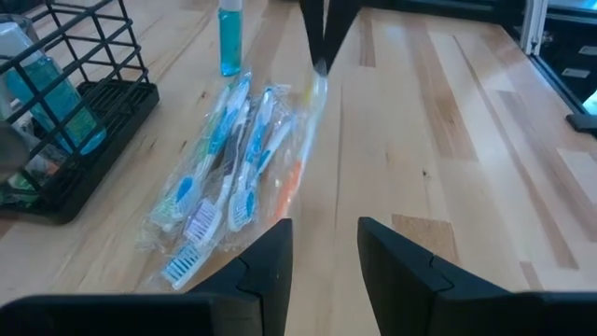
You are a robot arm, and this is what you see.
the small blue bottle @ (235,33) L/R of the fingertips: left
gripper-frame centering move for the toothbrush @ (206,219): 6.8 cm to the left / 3.6 cm down
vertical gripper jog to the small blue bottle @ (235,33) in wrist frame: 8.3 cm up
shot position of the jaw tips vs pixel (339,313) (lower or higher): higher
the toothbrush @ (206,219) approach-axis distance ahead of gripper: 6.8 cm
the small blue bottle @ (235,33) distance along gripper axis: 24.7 cm
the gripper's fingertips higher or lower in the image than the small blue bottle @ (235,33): lower
